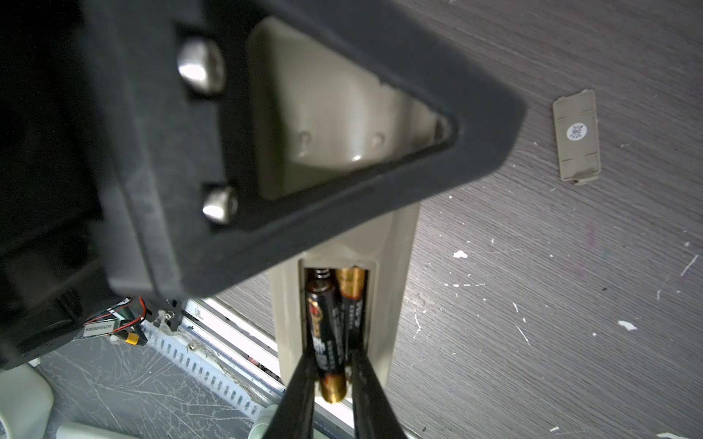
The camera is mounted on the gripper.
Prompt: Which is farther out, the spot at x=587, y=108 or the spot at x=414, y=318?
(A) the spot at x=587, y=108
(B) the spot at x=414, y=318
Response: B

Prompt: Which is farther out, the spot at x=261, y=310 or the spot at x=448, y=275?
(A) the spot at x=448, y=275
(B) the spot at x=261, y=310
Response: B

Prompt: Which is farther out, the spot at x=281, y=404 or the spot at x=557, y=56?
(A) the spot at x=557, y=56
(B) the spot at x=281, y=404
Response: A

Prompt: Calculate the distance from the spot at x=587, y=108 to the spot at x=557, y=56.
(A) 4 centimetres
(B) 2 centimetres
Response: A

Prompt: Report the depth value at the spot at x=375, y=156.
(A) 1 centimetre
(B) 2 centimetres
(C) 4 centimetres
(D) 6 centimetres
Response: D

Prompt: How far would I have to move to get from the spot at x=375, y=156 to the spot at x=281, y=404 in a straight line?
(A) 4 centimetres
(B) 7 centimetres
(C) 3 centimetres
Response: B

